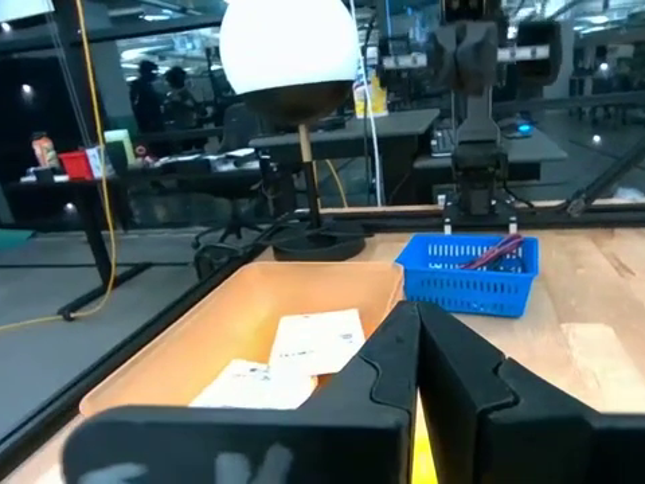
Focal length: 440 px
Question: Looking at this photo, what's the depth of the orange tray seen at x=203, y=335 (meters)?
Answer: 0.429 m

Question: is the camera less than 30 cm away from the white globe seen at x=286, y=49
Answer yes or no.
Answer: no

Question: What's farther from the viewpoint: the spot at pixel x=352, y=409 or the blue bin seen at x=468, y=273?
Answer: the blue bin seen at x=468, y=273

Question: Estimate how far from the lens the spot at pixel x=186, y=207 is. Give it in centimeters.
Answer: 388.4 cm

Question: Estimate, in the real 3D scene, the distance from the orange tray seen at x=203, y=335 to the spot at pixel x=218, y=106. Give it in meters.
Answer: 3.566 m

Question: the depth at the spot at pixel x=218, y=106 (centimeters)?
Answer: 370.3 cm

